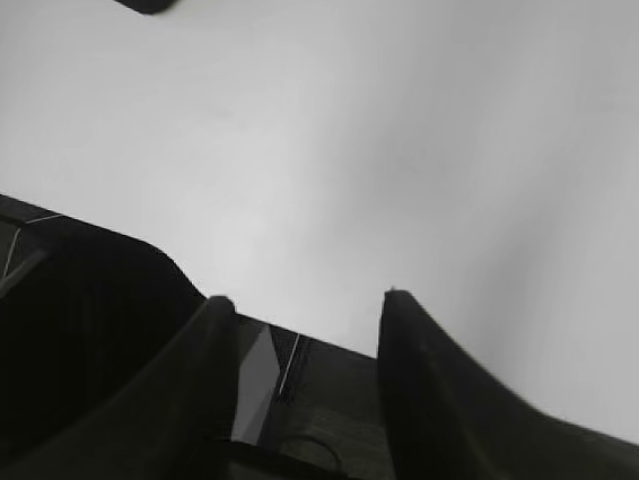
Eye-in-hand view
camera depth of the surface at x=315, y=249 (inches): 13
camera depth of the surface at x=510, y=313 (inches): 13
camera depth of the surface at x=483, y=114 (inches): 12
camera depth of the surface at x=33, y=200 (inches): 14
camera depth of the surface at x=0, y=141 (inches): 13
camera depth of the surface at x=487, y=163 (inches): 12
